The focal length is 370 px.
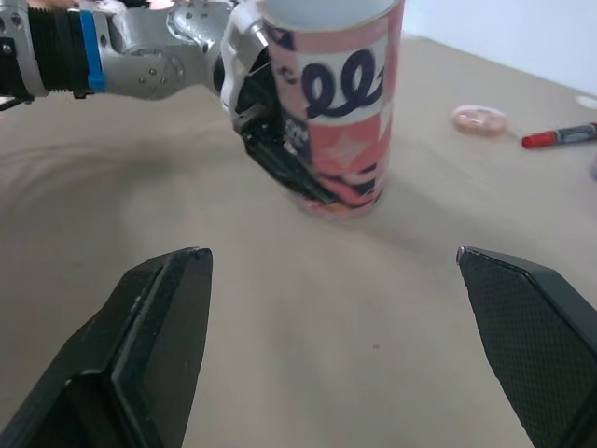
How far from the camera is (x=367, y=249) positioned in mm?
238

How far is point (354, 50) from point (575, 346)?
0.157 meters

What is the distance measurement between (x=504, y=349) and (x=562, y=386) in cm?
1.7

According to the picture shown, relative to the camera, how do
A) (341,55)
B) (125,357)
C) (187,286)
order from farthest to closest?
(341,55) → (187,286) → (125,357)

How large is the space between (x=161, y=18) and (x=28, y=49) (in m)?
0.093

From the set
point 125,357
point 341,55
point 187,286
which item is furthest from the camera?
point 341,55

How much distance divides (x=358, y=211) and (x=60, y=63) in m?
0.237

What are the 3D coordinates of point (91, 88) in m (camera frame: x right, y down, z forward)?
(-0.157, -0.104, 0.275)

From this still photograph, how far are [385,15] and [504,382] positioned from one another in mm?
161

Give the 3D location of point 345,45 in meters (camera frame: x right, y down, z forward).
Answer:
(0.022, -0.086, 0.173)

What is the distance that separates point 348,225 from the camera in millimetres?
256

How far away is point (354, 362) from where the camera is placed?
0.173 metres

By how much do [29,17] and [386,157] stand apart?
10.25 inches

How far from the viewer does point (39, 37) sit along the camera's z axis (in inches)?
9.90

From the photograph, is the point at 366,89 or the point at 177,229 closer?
the point at 366,89

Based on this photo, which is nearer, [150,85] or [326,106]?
[326,106]

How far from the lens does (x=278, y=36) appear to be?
0.587ft

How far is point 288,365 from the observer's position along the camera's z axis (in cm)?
17.1

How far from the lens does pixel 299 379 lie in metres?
0.166

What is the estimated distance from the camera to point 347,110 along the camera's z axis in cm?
20.0

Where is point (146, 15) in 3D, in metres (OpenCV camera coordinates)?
(-0.113, -0.156, 0.270)

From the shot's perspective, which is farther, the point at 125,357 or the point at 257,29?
the point at 257,29

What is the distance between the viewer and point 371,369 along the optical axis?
169 mm
